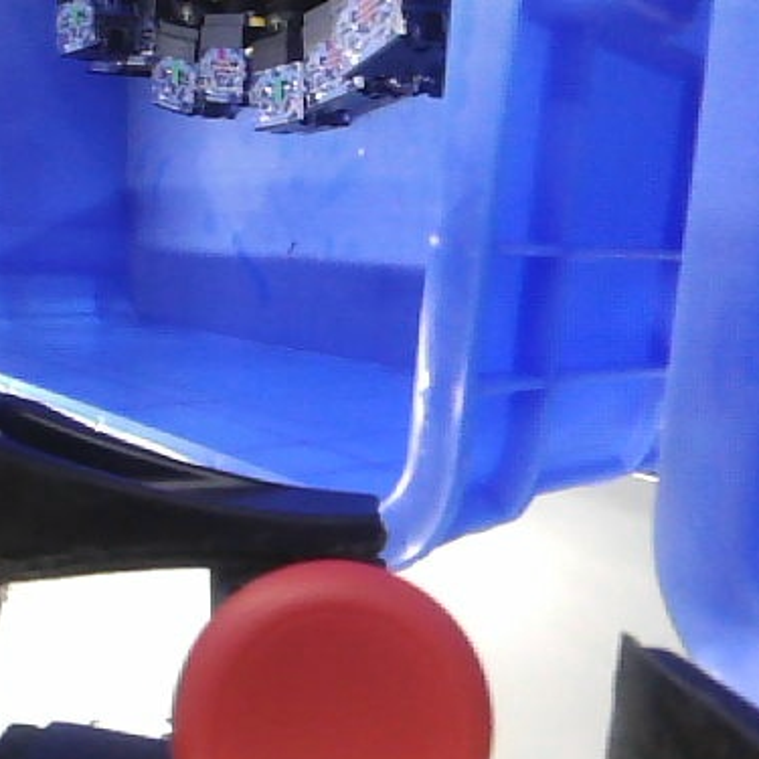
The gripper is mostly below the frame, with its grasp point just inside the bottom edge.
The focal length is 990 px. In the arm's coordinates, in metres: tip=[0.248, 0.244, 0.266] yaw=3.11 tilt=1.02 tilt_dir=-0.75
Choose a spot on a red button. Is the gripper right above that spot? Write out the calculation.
Red button: pixel (332, 713)
Where the gripper would land: (290, 736)
Gap right in the picture ≈ 0.002 m
Gap up in the picture ≈ 0.002 m
Picture right, in the arm's axes = (cos(yaw), sin(yaw)) = (cos(3.11), sin(3.11)) = (-1.000, 0.032)
Picture up, in the arm's axes = (-sin(yaw), cos(yaw)) = (-0.032, -1.000)
Move = gap right * picture right + gap up * picture up = 0.002 * (-1.000, 0.032) + 0.002 * (-0.032, -1.000) = (-0.002, -0.002) m
New position = tip + move = (0.248, 0.244) + (-0.002, -0.002) = (0.246, 0.242) m
Length of the move = sqrt((-0.002)^2 + (-0.002)^2) = 0.003 m
Lined up (within 0.02 m)? 0.003 < 0.02, so yes
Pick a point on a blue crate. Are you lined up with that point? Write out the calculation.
Blue crate: pixel (349, 353)
Where the gripper would land: (290, 736)
Gap right in the picture ≈ -0.216 m (measured parallel to the ground, though from here the point appears right of the landing spot)
Gap up in the picture ≈ 0.156 m
Picture right, in the arm's axes = (cos(yaw), sin(yaw)) = (cos(3.11), sin(3.11)) = (-1.000, 0.032)
Picture up, in the arm's axes = (-sin(yaw), cos(yaw)) = (-0.032, -1.000)
Move = gap right * picture right + gap up * picture up = -0.216 * (-1.000, 0.032) + 0.156 * (-0.032, -1.000) = (0.211, -0.163) m
New position = tip + move = (0.248, 0.244) + (0.211, -0.163) = (0.459, 0.081) m
Length of the move = sqrt(0.211^2 + (-0.163)^2) = 0.267 m
Lined up (within 0.02 m)? 0.267 >= 0.02, so no
